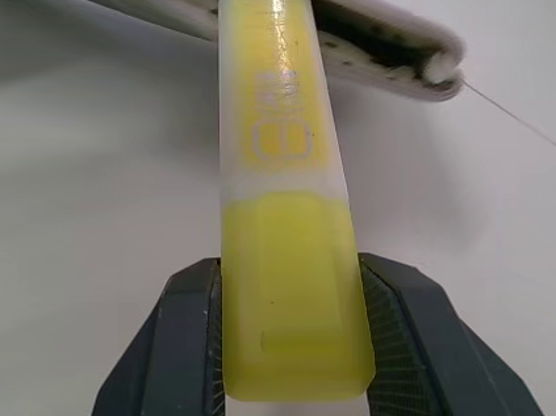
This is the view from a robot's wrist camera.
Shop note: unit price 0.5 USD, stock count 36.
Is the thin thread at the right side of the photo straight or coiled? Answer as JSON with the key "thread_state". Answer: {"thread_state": "straight"}
Please report the distance between the lens and pixel [384, 415]. I need it in inches. Leave out the unit. Answer: 3.0
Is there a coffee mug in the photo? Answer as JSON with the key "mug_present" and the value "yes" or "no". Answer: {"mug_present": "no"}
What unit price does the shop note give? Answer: The unit price is 0.5 USD.
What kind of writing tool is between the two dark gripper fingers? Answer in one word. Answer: Highlighter
